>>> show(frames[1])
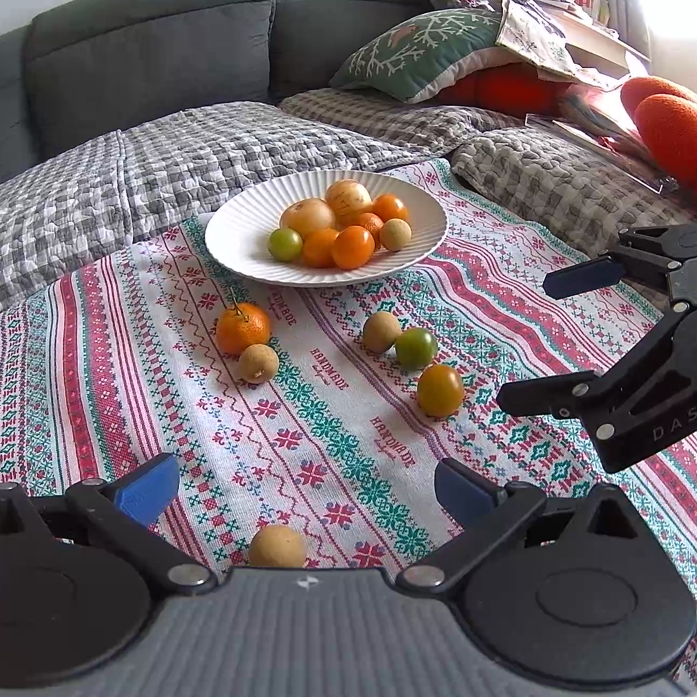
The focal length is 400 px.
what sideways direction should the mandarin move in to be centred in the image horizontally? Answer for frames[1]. Right
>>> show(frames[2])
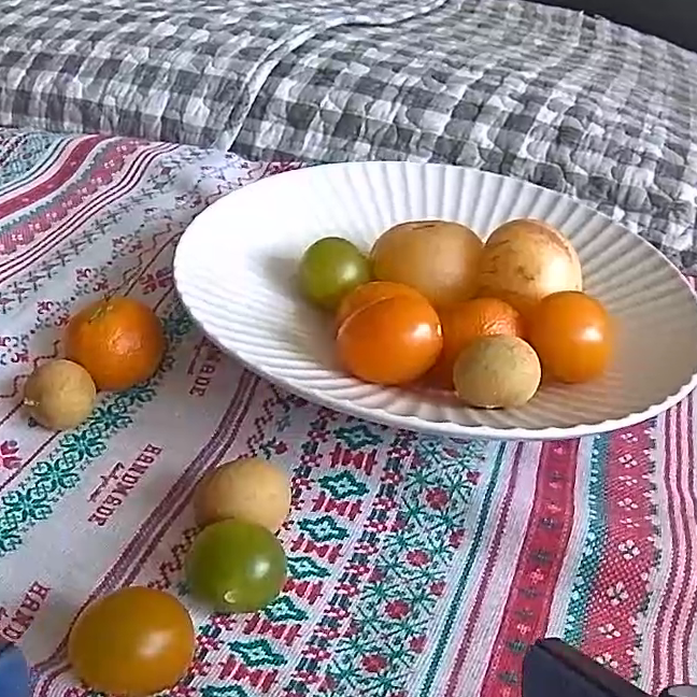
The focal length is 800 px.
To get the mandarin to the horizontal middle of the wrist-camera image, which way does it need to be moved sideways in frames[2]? Right
